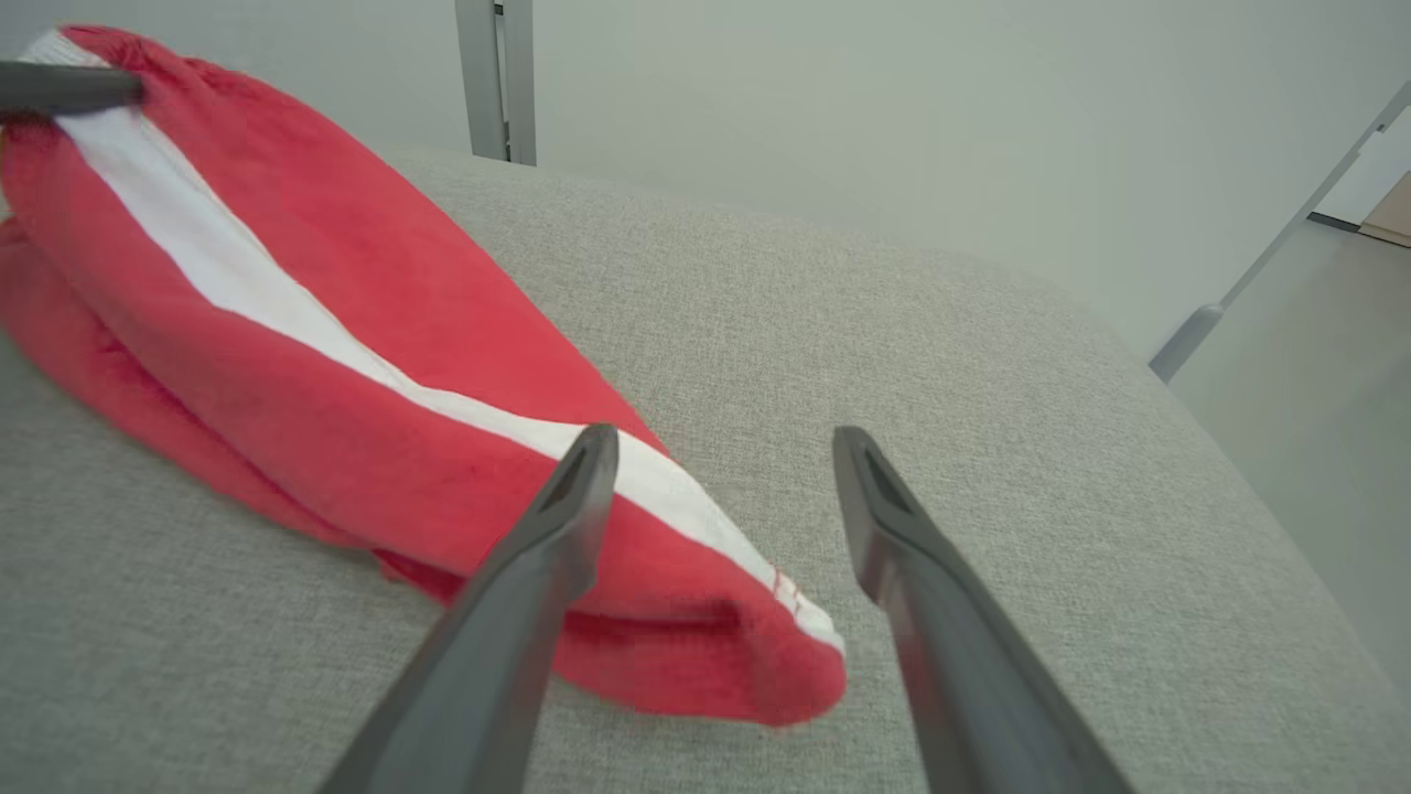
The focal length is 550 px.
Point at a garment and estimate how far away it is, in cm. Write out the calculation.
Pixel: (332, 288)
Opposite edges: (319, 539), (495, 263)
Size in the image = √((495 - 319)² + (539 - 263)²) = 327 px
Actual size ≈ 11.4 cm
Depth = focal length · actual size / size in the image = 550 · 11.4 / 327 = 19.2 cm
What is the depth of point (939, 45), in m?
0.56
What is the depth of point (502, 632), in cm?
6.4
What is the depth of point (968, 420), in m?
0.24
